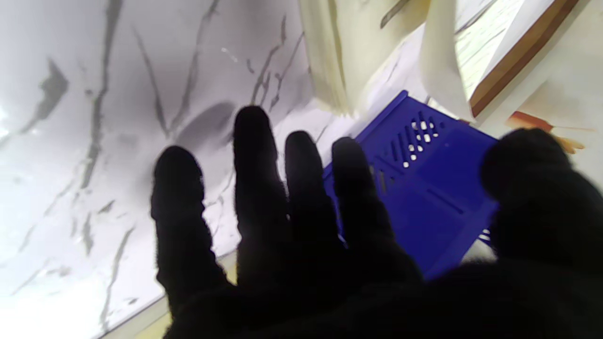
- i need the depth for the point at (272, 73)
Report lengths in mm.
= 130
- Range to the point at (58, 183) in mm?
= 84
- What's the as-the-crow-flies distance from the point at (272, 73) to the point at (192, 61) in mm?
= 44
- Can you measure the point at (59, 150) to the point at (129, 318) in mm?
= 125
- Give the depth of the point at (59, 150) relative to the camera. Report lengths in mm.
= 79
